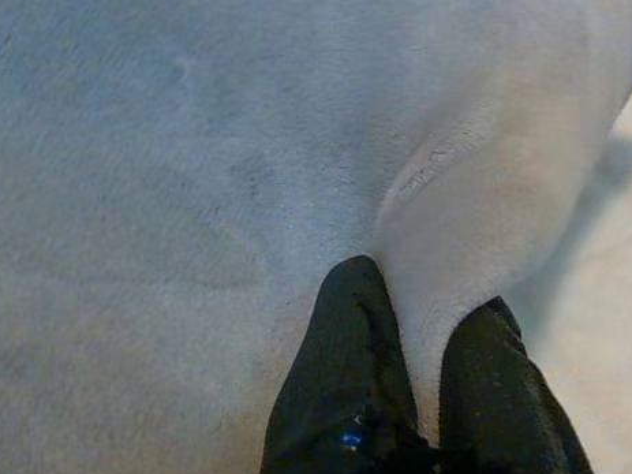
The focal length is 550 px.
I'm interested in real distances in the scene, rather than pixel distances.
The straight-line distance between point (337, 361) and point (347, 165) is 4.9 cm.
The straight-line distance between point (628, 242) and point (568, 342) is 7.2 cm.
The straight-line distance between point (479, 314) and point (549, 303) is 20.7 cm.
